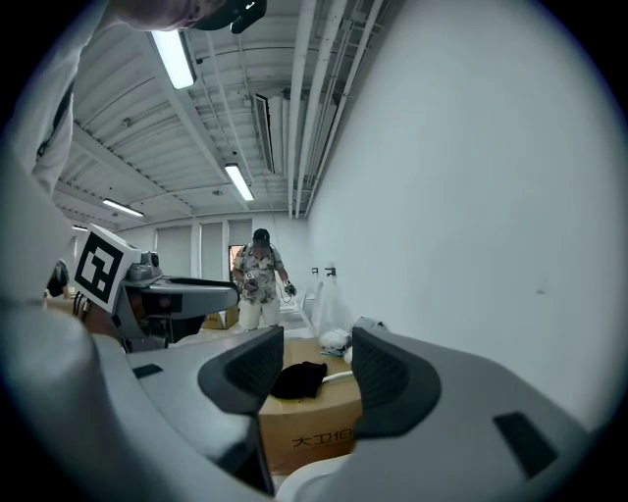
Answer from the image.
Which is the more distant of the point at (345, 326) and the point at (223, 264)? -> the point at (223, 264)
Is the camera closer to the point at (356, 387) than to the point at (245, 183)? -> yes
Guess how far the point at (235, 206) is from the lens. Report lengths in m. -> 3.69 metres
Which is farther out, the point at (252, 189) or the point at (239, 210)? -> the point at (239, 210)
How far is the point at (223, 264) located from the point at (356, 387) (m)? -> 4.33 metres
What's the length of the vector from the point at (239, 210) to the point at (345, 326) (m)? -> 4.03 metres
